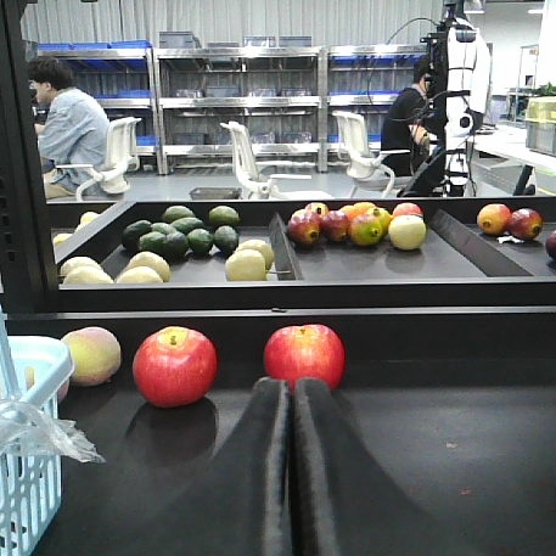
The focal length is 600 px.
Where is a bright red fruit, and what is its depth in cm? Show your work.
Pixel: (301, 349)
Edges: (264, 356), (344, 356)
Apparent size = 344 − 264 = 80 px
Physical size ≈ 9.6 cm
Distance = focal length × physical size / apparent size = 600 × 9.6 / 80 = 72.0 cm
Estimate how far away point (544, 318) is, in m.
0.808
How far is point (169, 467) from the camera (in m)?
0.603
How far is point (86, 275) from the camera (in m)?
0.976
